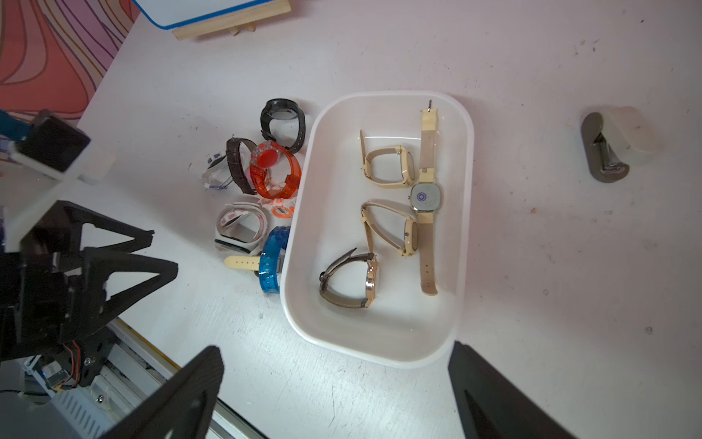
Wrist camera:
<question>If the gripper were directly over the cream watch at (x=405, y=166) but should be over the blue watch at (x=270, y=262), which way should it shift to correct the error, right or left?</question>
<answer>left</answer>
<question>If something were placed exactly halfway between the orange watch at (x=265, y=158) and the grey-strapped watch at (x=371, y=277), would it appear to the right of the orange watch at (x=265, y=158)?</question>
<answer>yes</answer>
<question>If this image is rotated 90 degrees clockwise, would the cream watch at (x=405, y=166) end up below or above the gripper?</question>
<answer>below</answer>
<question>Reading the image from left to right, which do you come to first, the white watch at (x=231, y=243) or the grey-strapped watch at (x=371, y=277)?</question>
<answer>the white watch</answer>
